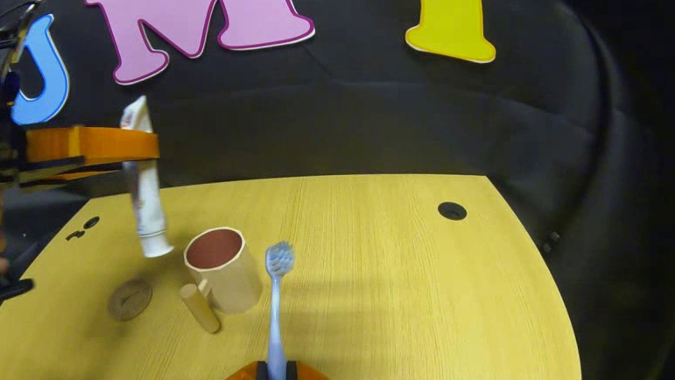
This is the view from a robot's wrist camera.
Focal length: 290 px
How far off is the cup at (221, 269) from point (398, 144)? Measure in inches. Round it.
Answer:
17 inches.
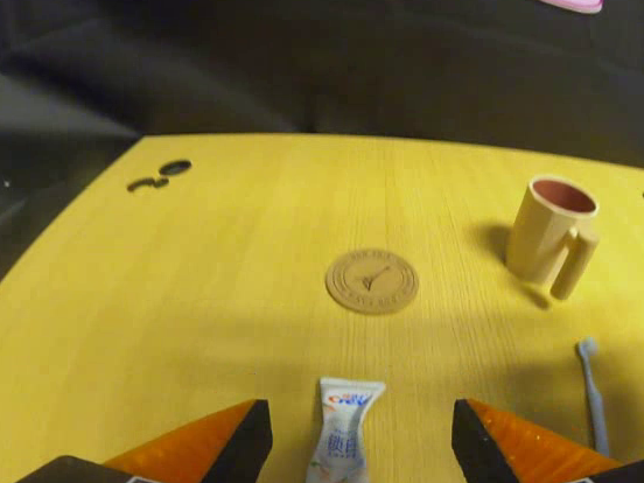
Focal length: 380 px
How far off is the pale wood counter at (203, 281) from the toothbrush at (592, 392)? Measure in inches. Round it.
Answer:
14 inches.
